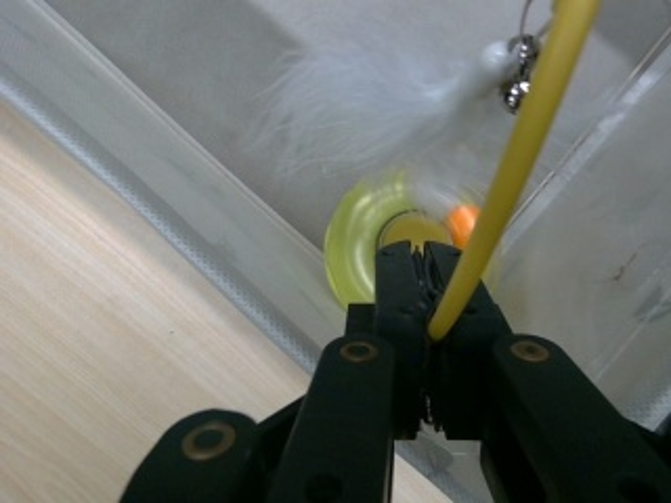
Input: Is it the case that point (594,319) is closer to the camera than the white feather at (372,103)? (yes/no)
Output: yes
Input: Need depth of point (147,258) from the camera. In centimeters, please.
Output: 31.6
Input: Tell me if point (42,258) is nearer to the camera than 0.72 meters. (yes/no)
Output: yes
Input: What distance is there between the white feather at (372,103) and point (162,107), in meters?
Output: 0.136
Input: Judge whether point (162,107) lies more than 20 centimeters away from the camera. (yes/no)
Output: yes
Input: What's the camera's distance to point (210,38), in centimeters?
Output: 30.0
